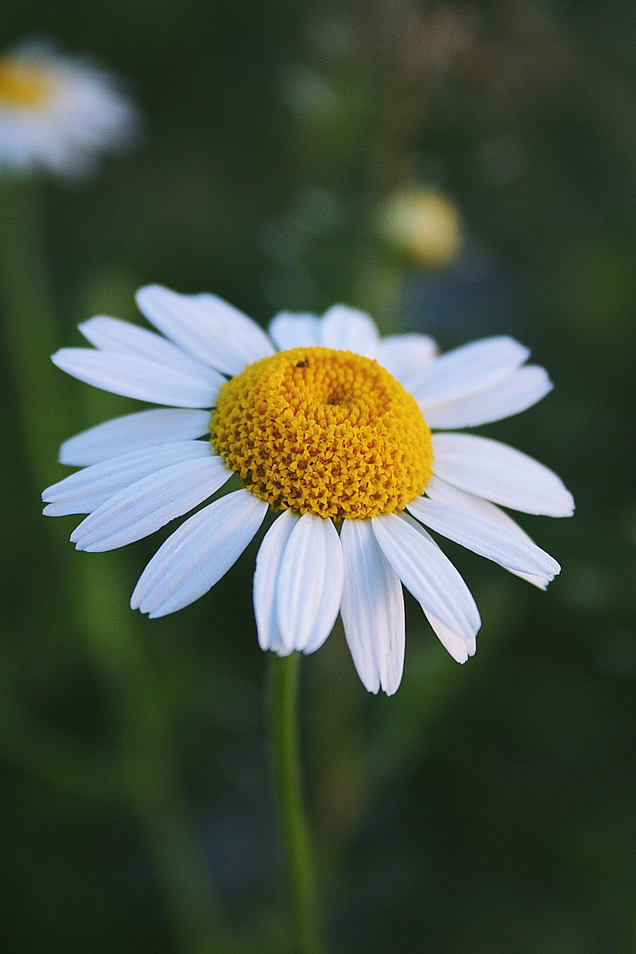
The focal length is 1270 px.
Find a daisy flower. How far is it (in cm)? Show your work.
Location: (306, 469)
Edge pixels: (54, 361), (567, 514)
Span in pixels = √((567 − 54)² + (514 − 361)²) = 535 px
True span ≈ 3.6 cm
Depth = focal length × true span ÷ span in pixels = 1270 × 3.6 ÷ 535 = 8.5 cm
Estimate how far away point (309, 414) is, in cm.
8.7
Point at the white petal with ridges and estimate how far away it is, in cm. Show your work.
Location: (373, 610)
Edge pixels: (357, 520), (388, 694)
Span in pixels = √((388 − 357)² + (694 − 520)²) = 177 px
True span ≈ 1.1 cm
Depth = focal length × true span ÷ span in pixels = 1270 × 1.1 ÷ 177 = 7.9 cm
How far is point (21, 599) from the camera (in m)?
0.150
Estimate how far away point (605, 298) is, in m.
0.161
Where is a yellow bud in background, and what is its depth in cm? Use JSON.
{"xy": [422, 226], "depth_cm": 13.1}
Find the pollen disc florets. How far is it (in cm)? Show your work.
Location: (323, 435)
Edge pixels: (218, 405), (429, 466)
Span in pixels = √((429 − 218)² + (466 − 405)²) = 220 px
True span ≈ 1.5 cm
Depth = focal length × true span ÷ span in pixels = 1270 × 1.5 ÷ 220 = 8.7 cm
